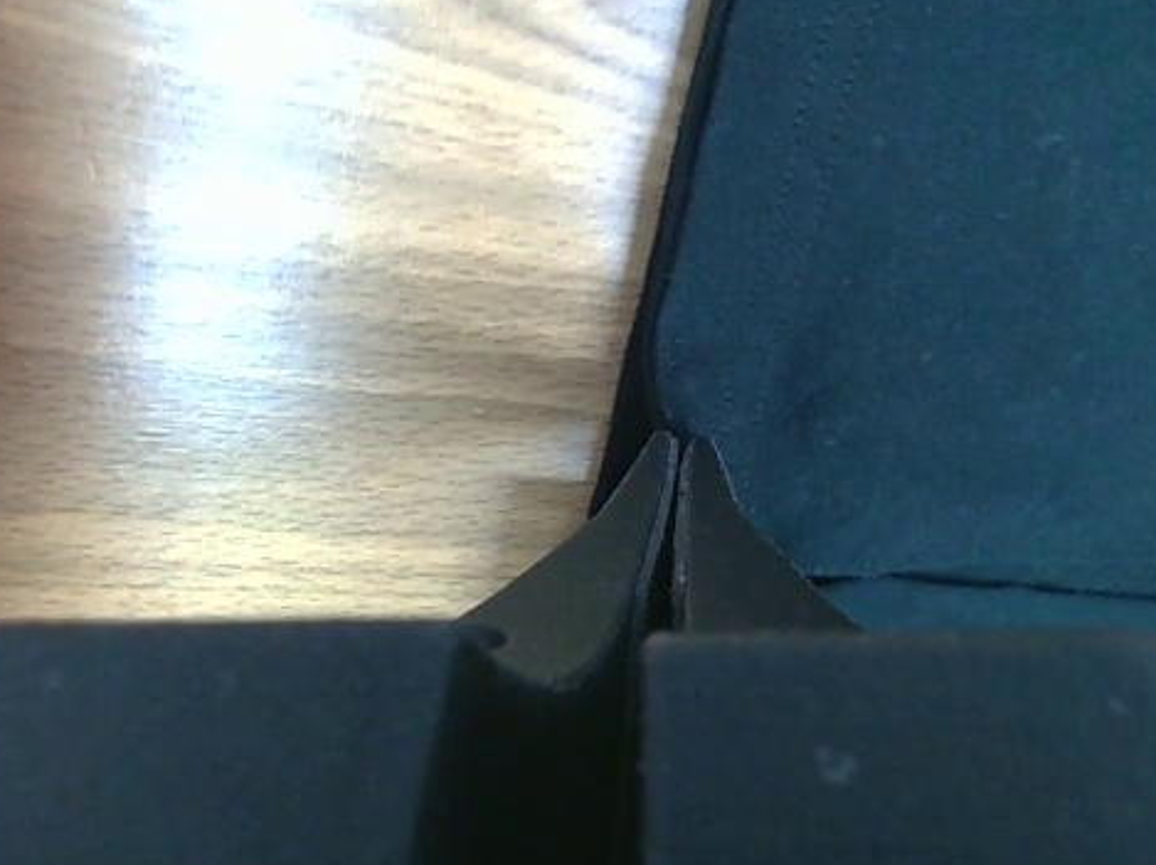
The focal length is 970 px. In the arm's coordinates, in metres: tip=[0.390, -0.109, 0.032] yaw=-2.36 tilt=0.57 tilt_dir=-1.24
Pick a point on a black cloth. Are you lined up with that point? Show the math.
Black cloth: pixel (1078, 262)
Spot straight below the gripper: (664, 425)
Offset right in the image ≈ 0.074 m
Offset up in the image ≈ 0.022 m
Image right, in the arm's axes = (cos(yaw), sin(yaw)) = (cos(-2.36), sin(-2.36)) = (-0.710, -0.704)
Image up, in the arm's axes = (-sin(yaw), cos(yaw)) = (0.704, -0.710)
Move = offset right · image right + offset up · image up = 0.074 · (-0.710, -0.704) + 0.022 · (0.704, -0.710) = (-0.037, -0.068) m
Target = tip + move = (0.390, -0.109) + (-0.037, -0.068) = (0.353, -0.177) m
Distance to move = √((-0.037)² + (-0.068)²) = 0.077 m
Lined up (within 0.02 m)? 0.077 ≥ 0.02, so no
